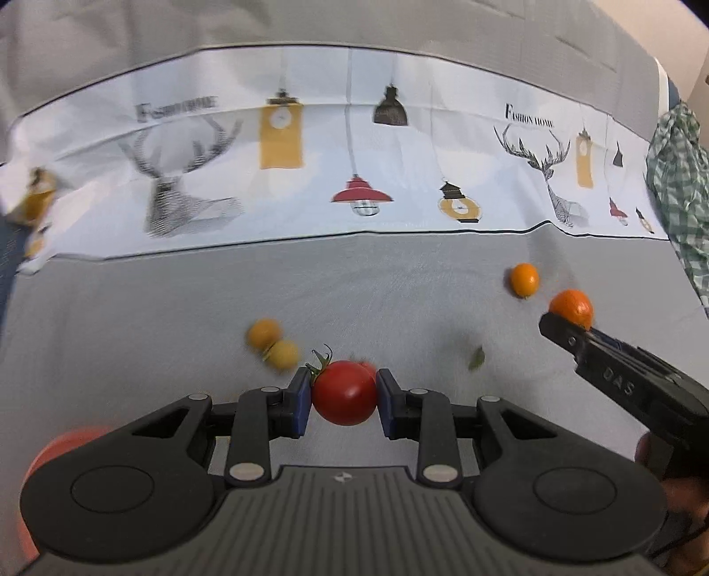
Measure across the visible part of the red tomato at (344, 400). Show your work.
Physical span: about 2.8 cm
Opposite edges: (344, 360), (344, 425)
Apparent span = 425 - 360 = 65 px
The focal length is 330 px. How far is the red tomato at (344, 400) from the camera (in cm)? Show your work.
Distance from the camera = focal length * physical span / apparent span = 330 * 2.8 / 65 = 14.2 cm
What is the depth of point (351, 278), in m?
0.34
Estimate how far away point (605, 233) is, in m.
0.49
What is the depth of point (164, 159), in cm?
37.8
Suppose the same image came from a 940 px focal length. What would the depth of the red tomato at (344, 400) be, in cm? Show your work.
Distance from the camera = focal length * physical span / apparent span = 940 * 2.8 / 65 = 40.5 cm
